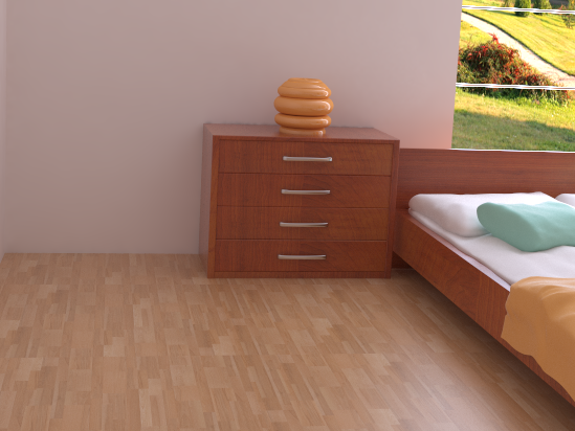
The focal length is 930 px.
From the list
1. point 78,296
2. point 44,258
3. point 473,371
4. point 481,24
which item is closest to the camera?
point 473,371

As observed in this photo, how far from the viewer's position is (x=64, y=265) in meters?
4.07

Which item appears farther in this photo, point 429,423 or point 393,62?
point 393,62

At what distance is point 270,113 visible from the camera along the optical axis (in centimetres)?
430

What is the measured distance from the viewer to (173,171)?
4279 millimetres

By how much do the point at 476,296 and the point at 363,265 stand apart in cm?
87

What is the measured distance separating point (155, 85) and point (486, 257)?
5.60ft

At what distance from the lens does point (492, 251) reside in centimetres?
344

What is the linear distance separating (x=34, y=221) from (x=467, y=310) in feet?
6.57

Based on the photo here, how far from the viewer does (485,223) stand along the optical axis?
11.9 feet

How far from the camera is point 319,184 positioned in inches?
157

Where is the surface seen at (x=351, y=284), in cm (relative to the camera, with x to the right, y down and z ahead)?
(27, 29, 404)

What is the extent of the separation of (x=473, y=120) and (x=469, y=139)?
14cm

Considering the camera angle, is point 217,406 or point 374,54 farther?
point 374,54

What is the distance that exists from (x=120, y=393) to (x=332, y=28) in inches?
85.2

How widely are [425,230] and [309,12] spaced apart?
1.17 m

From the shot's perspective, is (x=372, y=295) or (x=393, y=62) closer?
(x=372, y=295)

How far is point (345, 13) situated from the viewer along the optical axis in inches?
168

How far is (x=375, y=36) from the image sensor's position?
4314 millimetres

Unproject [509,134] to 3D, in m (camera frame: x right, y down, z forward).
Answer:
(1.61, -0.59, 6.76)

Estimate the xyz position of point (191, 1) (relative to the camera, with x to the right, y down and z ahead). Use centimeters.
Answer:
(-43, -97, 412)

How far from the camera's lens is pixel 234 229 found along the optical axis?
3.97m

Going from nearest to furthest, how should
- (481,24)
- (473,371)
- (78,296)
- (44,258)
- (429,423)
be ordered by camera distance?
(429,423) < (473,371) < (78,296) < (44,258) < (481,24)
